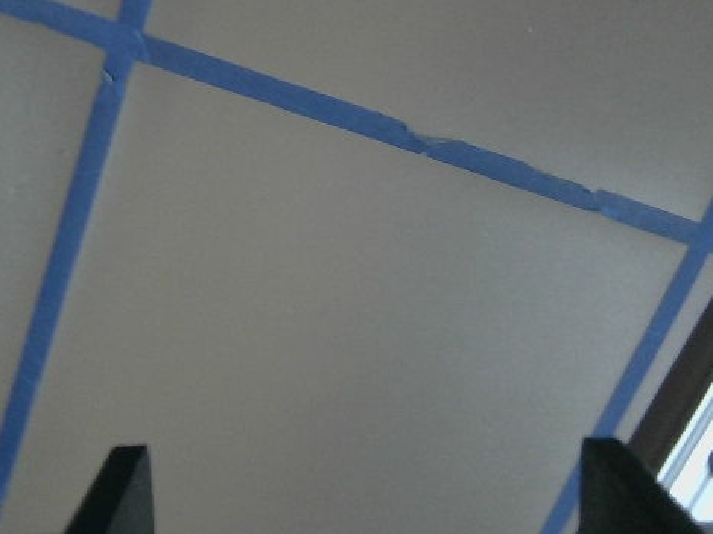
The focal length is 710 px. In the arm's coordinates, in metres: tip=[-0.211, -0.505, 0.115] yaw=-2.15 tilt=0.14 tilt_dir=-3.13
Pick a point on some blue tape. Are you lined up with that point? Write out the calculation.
Blue tape: at (645, 346)
Where the gripper would land: (316, 283)
Gap right in the picture ~ 0.139 m
Gap up in the picture ~ -0.036 m
Picture right, in the arm's axes = (cos(yaw), sin(yaw)) = (cos(-2.15), sin(-2.15)) = (-0.547, -0.837)
Picture up, in the arm's axes = (-sin(yaw), cos(yaw)) = (0.837, -0.547)
Move = gap right * picture right + gap up * picture up = 0.139 * (-0.547, -0.837) + (-0.036) * (0.837, -0.547) = (-0.106, -0.097) m
Goal = tip + move = (-0.211, -0.505) + (-0.106, -0.097) = (-0.317, -0.602) m
Length of the move = sqrt((-0.106)**2 + (-0.097)**2) = 0.144 m
Lined up (within 0.02 m)? 0.144 >= 0.02, so no
